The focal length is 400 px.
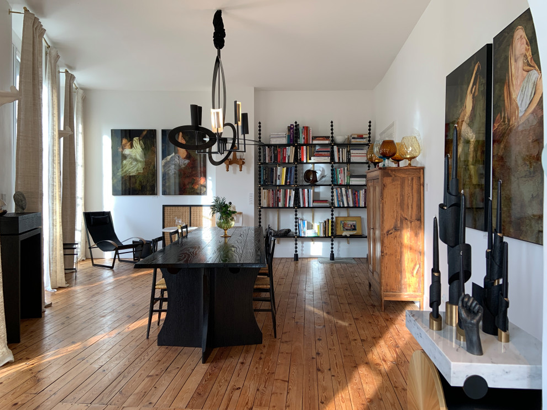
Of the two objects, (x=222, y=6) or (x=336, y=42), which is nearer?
(x=222, y=6)

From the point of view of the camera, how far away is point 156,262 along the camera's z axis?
9.19 feet

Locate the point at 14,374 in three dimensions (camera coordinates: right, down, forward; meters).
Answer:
(-1.73, 1.14, 2.68)

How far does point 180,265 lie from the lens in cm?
278

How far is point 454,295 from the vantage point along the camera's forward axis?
1.76 m

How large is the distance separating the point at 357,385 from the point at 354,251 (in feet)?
16.2

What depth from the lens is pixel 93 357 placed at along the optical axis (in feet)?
9.81

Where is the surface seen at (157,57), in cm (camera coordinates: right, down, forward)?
(-160, -203, 552)

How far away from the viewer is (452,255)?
173 centimetres

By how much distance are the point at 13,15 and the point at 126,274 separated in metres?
3.60

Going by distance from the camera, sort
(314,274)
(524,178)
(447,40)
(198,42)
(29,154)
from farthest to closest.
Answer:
(314,274), (198,42), (29,154), (447,40), (524,178)

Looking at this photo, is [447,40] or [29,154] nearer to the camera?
[447,40]

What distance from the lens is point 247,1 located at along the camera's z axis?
3.87m

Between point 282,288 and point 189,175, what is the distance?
10.5 ft

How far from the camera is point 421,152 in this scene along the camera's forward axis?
4294 millimetres

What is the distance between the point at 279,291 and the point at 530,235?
3240 mm

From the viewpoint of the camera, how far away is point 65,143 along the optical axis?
5881 mm

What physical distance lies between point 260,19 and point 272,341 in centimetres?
327

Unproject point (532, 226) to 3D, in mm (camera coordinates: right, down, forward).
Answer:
(1375, 113, 2128)

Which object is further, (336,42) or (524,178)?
(336,42)

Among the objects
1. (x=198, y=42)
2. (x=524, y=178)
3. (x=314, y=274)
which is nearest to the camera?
(x=524, y=178)

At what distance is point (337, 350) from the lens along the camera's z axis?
10.3ft

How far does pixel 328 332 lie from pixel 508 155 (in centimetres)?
204
